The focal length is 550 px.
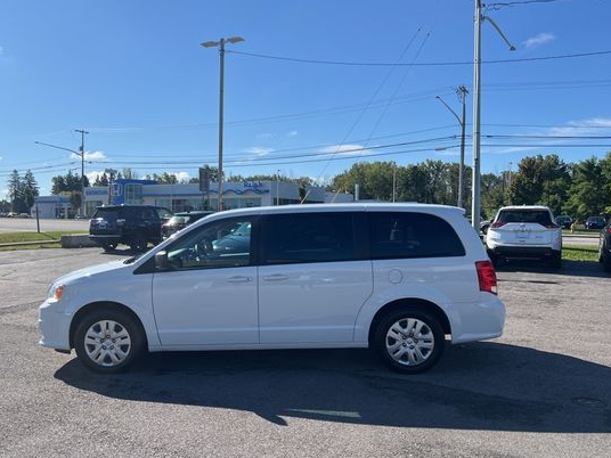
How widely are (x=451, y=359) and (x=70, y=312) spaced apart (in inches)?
164

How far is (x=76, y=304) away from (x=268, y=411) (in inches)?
91.7

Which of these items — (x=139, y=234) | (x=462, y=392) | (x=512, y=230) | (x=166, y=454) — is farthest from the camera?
(x=139, y=234)

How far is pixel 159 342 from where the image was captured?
18.3ft

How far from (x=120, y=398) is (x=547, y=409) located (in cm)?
378

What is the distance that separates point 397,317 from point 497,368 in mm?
1310

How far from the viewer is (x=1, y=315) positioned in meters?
8.72

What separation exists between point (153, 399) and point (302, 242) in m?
2.09

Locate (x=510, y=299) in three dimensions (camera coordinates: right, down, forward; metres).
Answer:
(3.88, 1.33, 10.61)

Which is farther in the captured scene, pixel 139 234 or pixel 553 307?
pixel 139 234

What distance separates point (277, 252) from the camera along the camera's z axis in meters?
5.65

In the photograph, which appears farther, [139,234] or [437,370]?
[139,234]

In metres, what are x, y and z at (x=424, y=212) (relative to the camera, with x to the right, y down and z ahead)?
(1.25, -0.17, 5.89)

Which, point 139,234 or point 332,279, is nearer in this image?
point 332,279

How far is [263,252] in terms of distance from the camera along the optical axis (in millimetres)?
5639

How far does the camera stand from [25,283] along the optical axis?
12.6 m

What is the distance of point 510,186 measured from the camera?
263 feet

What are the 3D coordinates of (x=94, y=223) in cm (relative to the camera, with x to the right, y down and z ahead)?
(-820, -20, 2126)

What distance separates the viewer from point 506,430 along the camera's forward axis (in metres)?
4.33

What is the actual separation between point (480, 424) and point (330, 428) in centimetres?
121

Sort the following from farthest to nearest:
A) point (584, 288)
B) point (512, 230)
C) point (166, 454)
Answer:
point (512, 230)
point (584, 288)
point (166, 454)

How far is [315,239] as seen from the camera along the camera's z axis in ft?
18.7

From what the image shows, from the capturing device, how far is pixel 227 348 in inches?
221
